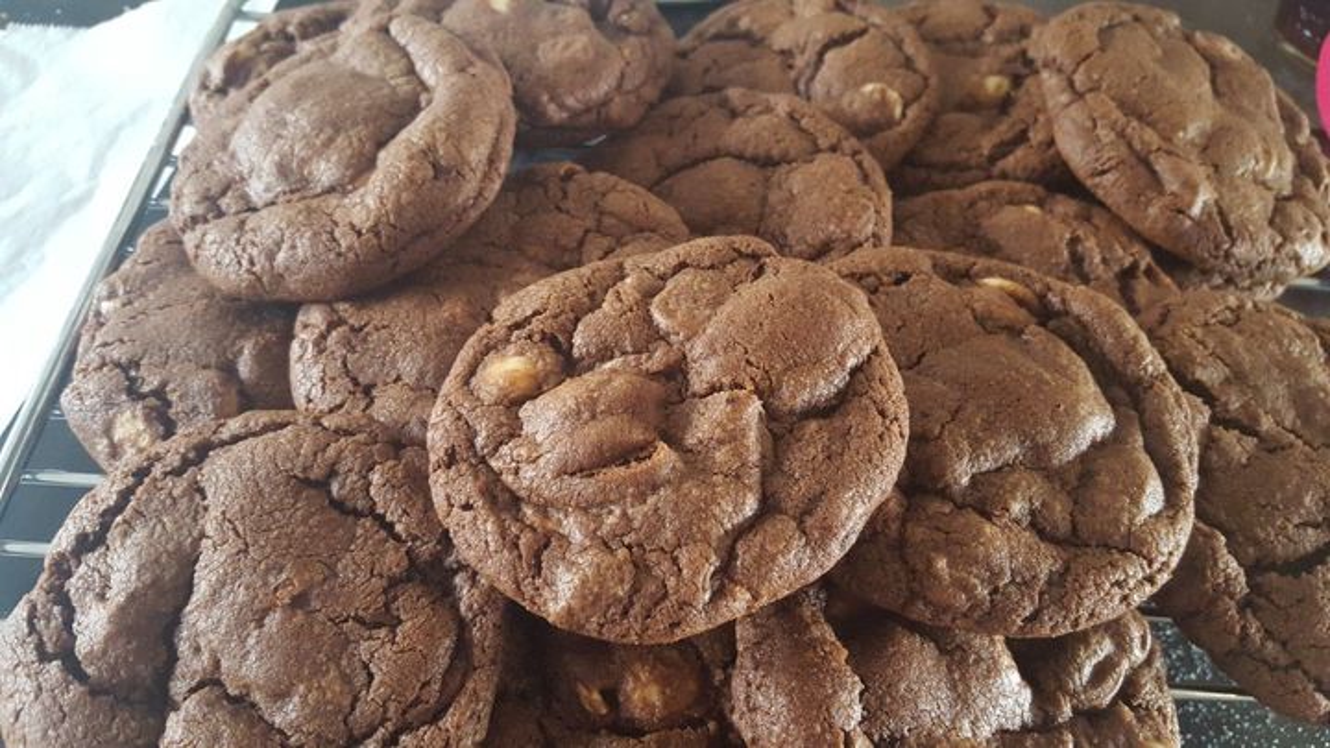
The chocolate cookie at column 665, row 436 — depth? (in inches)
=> Approx. 9.5 in
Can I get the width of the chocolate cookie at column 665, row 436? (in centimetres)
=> Approx. 8.8 cm
